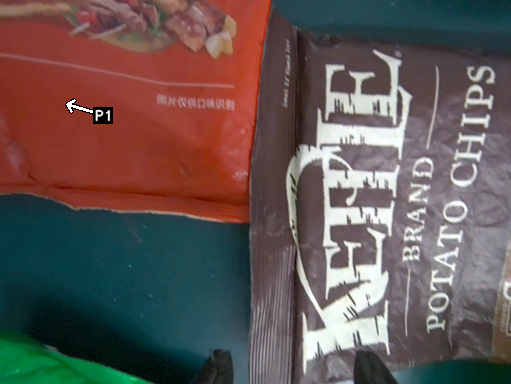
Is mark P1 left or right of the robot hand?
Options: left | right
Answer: left
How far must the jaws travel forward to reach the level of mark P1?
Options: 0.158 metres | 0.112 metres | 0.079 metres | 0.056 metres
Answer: 0.056 metres
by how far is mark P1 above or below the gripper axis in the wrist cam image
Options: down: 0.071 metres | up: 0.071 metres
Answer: up: 0.071 metres
